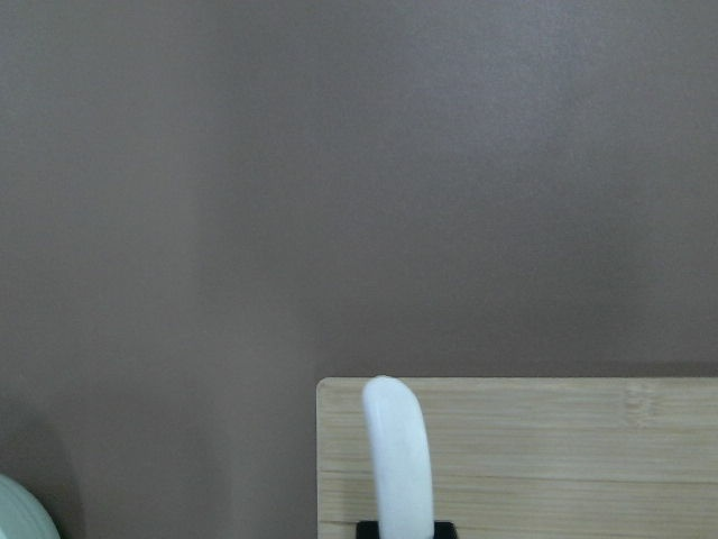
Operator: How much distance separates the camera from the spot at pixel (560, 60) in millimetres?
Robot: roughly 257 millimetres
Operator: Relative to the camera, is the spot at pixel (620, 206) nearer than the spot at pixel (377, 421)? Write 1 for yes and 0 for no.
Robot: 0
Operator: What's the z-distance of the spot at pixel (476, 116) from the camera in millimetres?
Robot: roughly 261 millimetres
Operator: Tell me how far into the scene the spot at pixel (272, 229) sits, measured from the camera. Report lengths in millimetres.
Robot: roughly 273 millimetres
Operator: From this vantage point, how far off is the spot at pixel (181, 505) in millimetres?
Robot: roughly 270 millimetres
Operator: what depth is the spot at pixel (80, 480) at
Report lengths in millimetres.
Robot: roughly 279 millimetres
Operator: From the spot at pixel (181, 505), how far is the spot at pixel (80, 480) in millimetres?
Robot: roughly 59 millimetres
